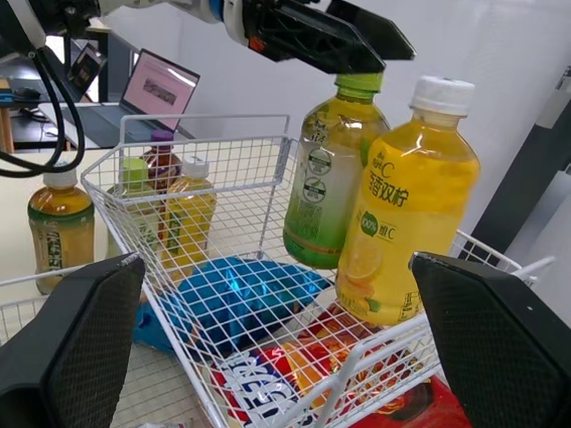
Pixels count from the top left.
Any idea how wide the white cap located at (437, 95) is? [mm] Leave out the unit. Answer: 18
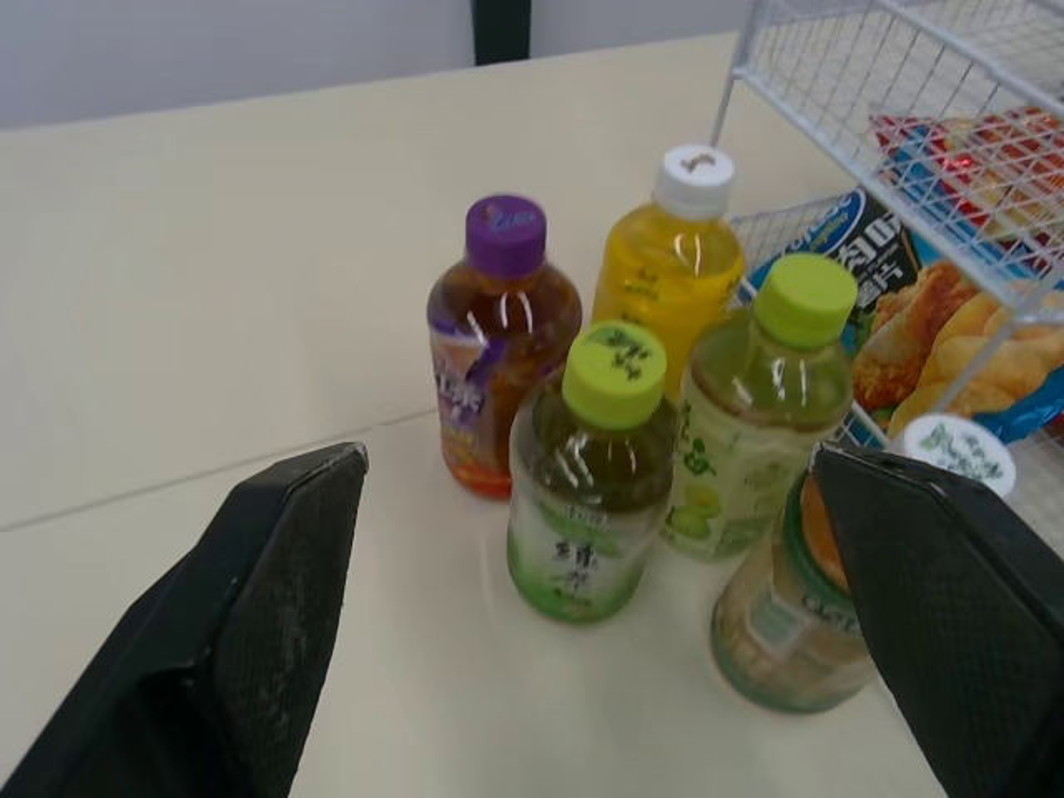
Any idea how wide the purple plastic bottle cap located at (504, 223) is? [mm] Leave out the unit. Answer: 28
